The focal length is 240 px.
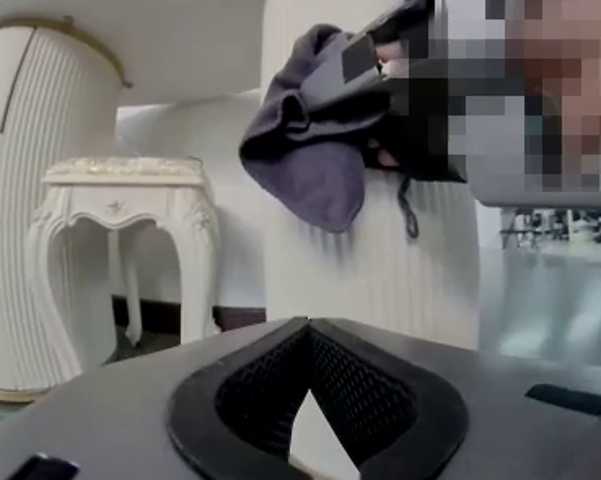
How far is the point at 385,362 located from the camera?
76mm

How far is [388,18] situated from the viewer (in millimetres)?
87

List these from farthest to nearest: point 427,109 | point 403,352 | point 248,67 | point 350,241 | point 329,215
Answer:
point 248,67, point 350,241, point 329,215, point 427,109, point 403,352

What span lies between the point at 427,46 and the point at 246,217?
645 mm

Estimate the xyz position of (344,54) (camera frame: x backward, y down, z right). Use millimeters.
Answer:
(-114, -104, 25)

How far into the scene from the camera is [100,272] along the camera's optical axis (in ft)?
1.541

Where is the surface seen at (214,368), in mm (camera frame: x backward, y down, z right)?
(-72, 41, -26)

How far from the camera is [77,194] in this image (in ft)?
0.917

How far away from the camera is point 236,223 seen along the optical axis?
2.283ft

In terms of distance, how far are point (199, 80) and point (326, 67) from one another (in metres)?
0.621

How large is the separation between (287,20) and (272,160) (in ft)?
0.730

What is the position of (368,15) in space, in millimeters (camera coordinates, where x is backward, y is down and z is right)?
(-193, -238, 75)

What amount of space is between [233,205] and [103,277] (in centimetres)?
38.5

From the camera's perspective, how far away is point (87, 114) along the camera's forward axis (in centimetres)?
37.3

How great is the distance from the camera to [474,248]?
0.712 feet

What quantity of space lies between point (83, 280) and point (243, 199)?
0.443 metres

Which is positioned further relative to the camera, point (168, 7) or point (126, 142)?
point (126, 142)

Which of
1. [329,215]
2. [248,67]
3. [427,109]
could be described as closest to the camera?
[427,109]

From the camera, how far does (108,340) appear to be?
47.9 cm

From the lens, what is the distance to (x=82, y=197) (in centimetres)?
28.2

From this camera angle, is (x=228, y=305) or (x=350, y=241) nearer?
(x=350, y=241)

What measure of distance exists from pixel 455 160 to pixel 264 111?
0.401 ft

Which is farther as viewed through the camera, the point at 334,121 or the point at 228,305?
the point at 228,305
